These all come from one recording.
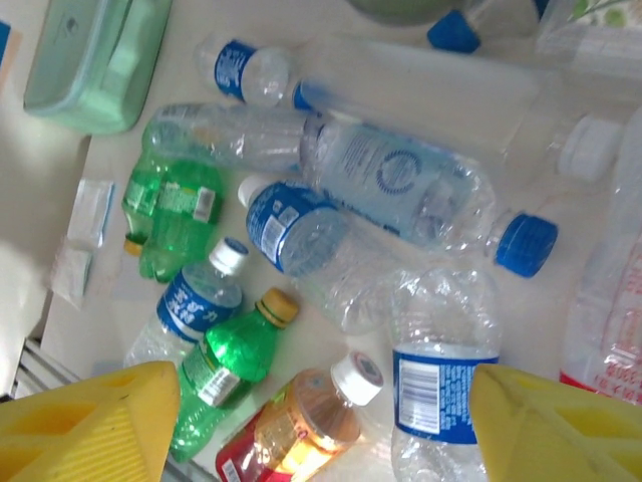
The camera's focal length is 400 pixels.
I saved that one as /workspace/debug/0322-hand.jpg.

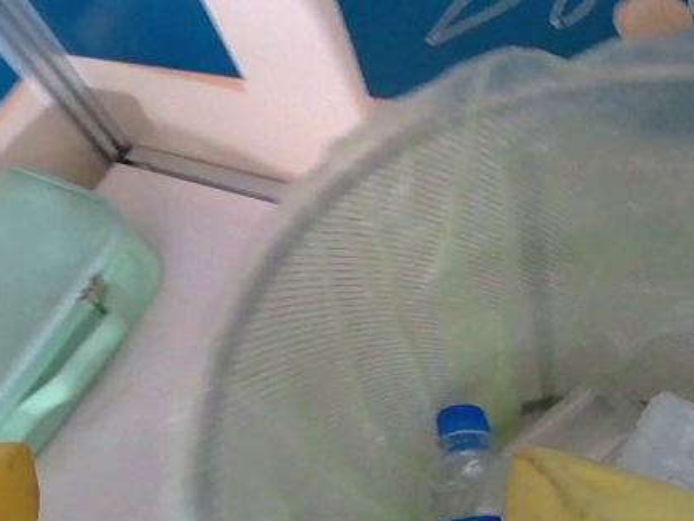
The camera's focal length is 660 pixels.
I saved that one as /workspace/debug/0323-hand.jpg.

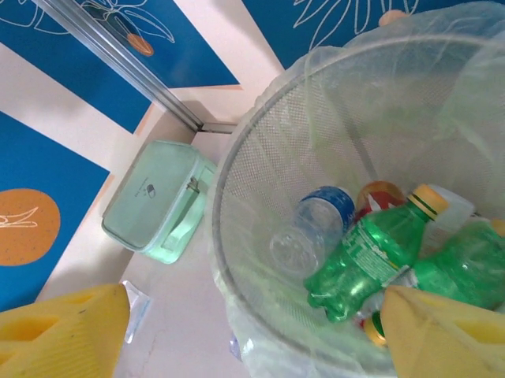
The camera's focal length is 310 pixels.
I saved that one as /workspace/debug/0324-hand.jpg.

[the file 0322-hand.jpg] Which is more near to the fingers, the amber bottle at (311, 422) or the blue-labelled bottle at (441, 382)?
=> blue-labelled bottle
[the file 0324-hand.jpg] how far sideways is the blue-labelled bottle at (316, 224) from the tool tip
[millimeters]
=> right 66
